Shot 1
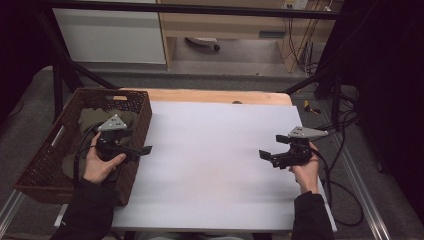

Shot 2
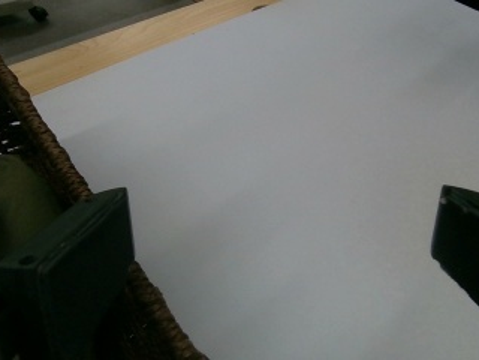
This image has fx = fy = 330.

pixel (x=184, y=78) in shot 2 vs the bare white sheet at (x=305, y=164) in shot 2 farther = pixel (x=184, y=78) in shot 2
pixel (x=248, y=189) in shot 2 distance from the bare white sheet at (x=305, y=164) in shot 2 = 6.0 cm
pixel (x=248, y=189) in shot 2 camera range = 26.8 cm
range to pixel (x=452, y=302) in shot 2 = 21.9 cm
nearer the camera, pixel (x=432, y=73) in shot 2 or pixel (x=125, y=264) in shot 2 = pixel (x=125, y=264) in shot 2
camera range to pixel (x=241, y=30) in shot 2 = 41.5 cm
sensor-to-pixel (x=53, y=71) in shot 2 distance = 37.4 cm
